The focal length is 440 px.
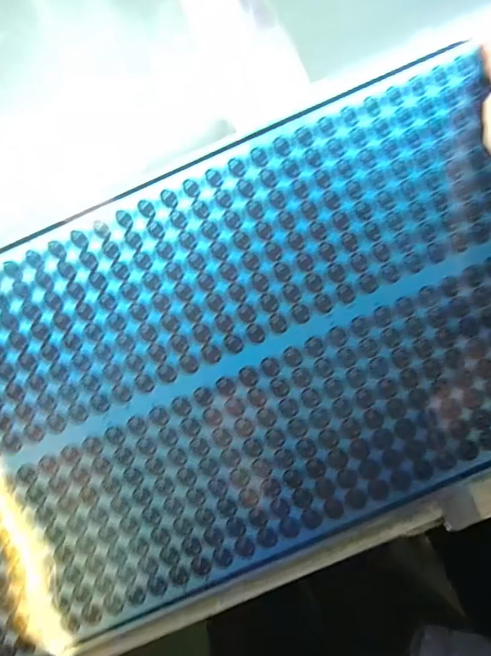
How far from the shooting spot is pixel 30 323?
36.0 centimetres

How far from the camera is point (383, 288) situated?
37.3 centimetres

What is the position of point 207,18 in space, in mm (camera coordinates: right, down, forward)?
(-34, -256, 397)

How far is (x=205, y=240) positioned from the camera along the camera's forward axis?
14.51 inches

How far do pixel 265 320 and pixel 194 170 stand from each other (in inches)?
5.33

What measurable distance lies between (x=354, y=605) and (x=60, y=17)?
99.5cm

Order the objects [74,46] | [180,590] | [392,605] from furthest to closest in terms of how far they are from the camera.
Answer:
1. [392,605]
2. [74,46]
3. [180,590]

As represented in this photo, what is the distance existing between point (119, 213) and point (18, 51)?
16.6 centimetres

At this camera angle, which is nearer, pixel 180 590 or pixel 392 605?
pixel 180 590

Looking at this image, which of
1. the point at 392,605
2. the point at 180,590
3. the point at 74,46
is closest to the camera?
the point at 180,590

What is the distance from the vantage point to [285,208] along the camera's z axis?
0.374 meters

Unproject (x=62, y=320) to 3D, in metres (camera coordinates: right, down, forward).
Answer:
(-0.152, -0.002, 0.359)

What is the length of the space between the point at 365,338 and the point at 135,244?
0.204 meters

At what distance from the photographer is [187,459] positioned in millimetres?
359

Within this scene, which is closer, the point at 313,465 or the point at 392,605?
the point at 313,465

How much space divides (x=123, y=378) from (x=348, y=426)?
190 millimetres

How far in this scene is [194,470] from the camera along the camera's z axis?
1.173ft

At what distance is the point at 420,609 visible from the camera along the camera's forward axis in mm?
819

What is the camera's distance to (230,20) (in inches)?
15.96

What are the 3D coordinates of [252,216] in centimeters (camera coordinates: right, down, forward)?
(0.4, -8.7, 37.2)

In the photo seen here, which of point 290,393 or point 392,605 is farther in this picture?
point 392,605

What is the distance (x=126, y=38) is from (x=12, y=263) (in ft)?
0.705

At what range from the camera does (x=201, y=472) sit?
35.7cm
